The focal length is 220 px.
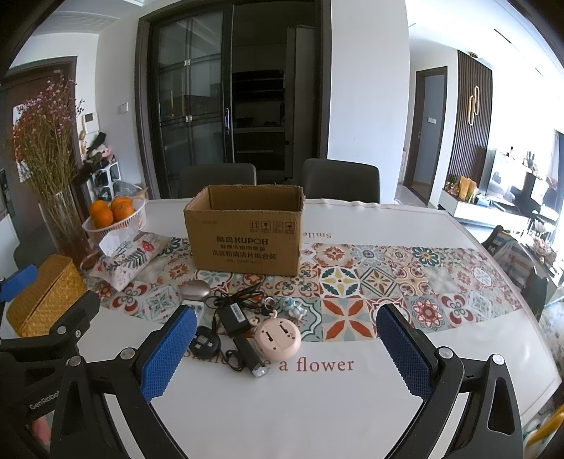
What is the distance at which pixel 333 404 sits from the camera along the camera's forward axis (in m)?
0.227

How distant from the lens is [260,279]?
0.457 metres

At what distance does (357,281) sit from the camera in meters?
0.447

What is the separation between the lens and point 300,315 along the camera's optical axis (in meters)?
0.357

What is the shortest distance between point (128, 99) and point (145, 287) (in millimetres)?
1863

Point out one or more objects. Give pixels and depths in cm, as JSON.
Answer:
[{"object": "black flashlight", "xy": [250, 358], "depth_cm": 27.2}, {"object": "small figurine", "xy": [295, 308], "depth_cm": 36.6}, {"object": "white table", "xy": [318, 408], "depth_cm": 22.4}]

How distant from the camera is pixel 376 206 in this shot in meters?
0.790

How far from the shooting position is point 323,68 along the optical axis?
3.939 ft

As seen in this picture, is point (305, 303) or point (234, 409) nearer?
point (234, 409)

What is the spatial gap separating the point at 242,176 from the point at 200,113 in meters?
1.091

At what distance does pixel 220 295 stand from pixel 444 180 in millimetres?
2987

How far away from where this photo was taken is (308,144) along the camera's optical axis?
67.53 inches

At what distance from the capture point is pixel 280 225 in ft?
1.289

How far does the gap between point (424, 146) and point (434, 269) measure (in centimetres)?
368.9

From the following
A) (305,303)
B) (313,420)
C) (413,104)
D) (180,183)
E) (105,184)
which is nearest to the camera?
(313,420)

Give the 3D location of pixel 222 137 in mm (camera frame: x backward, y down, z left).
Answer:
(-1602, -734, 470)

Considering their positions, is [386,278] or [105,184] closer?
[386,278]

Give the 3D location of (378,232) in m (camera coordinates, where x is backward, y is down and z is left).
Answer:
(-0.624, 0.007, -0.292)
